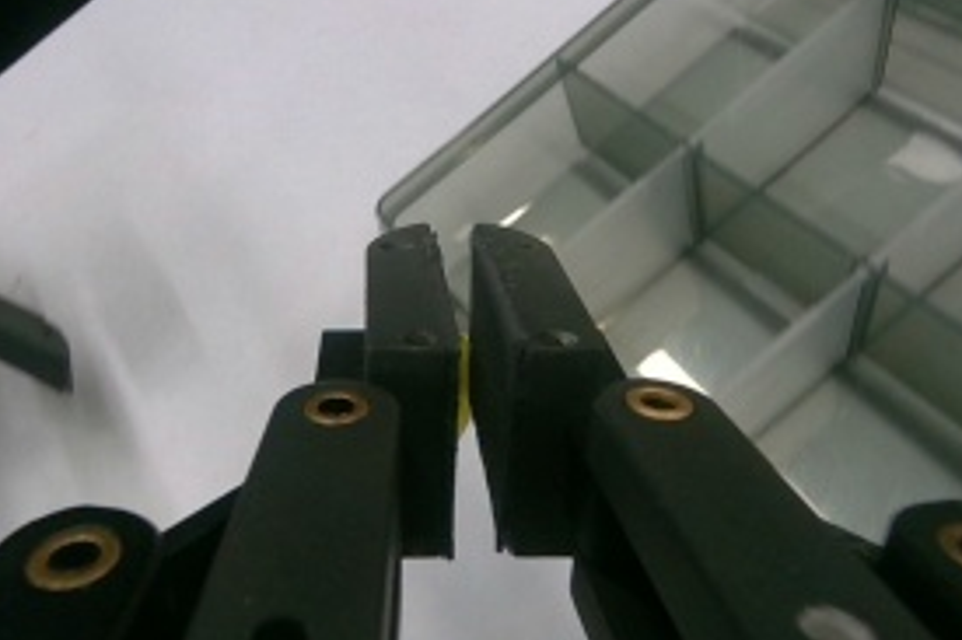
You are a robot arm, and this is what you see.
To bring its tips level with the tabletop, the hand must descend 9.5 centimeters.
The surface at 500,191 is 1.6 centimeters above the tabletop.
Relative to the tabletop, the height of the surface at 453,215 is 2.3 centimeters.
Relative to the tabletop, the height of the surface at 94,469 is 0.0 centimeters.
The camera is 19.3 centimeters above the tabletop.
